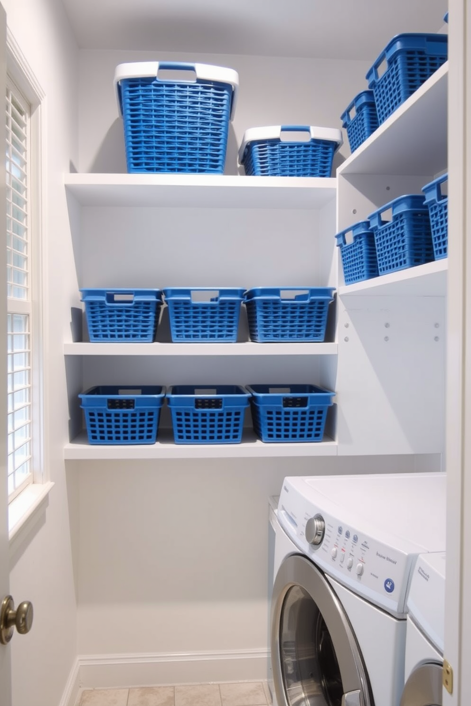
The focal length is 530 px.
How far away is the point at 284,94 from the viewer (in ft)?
7.41

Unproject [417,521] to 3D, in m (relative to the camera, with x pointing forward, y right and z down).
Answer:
(1.29, 0.44, 0.41)

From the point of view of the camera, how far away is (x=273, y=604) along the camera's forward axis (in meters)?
1.62

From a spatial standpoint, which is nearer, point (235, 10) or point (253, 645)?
point (235, 10)

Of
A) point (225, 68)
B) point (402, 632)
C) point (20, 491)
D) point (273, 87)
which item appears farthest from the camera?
point (273, 87)

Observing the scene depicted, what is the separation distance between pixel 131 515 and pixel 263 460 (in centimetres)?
60

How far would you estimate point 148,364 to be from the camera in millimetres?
2238

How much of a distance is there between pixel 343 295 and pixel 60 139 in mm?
1152

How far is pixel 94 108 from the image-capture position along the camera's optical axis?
2.18 meters

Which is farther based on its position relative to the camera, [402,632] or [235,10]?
[235,10]

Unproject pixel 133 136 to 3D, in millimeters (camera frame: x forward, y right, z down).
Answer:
(1893, -365, -771)

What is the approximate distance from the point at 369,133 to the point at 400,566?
1373mm

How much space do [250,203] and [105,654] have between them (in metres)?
1.97

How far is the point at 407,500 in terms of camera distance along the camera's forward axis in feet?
4.77

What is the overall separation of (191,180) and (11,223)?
2.19ft

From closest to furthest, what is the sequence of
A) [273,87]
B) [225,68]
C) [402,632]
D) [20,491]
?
[402,632] < [20,491] < [225,68] < [273,87]

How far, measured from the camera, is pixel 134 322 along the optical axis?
6.32 ft

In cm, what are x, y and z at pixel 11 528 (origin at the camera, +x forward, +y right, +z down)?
(130, -55, 43)

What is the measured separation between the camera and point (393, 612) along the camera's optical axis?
1.06 meters

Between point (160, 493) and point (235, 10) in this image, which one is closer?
point (235, 10)

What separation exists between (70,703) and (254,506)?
39.3 inches

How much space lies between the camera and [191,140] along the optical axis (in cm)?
190

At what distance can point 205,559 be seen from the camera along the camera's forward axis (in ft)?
7.46
